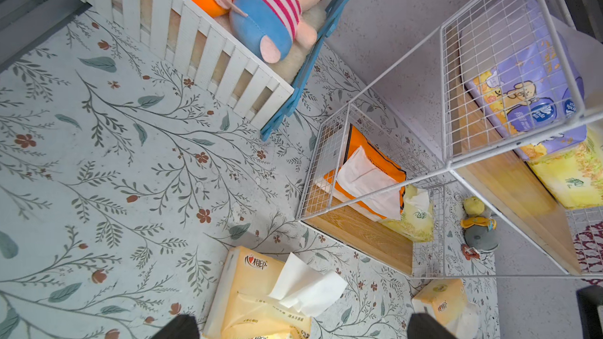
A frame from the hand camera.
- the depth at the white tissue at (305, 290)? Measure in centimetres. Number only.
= 27.0
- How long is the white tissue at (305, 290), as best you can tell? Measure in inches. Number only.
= 2.8
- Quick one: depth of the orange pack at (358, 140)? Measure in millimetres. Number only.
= 377
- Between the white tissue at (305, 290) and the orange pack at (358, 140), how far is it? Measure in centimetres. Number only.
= 22.9
